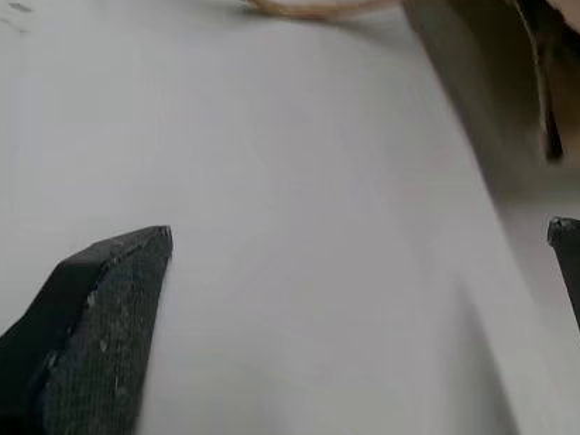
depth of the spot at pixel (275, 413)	4.1 inches
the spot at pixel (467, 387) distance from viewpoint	4.5 inches
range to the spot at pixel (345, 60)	5.7 inches
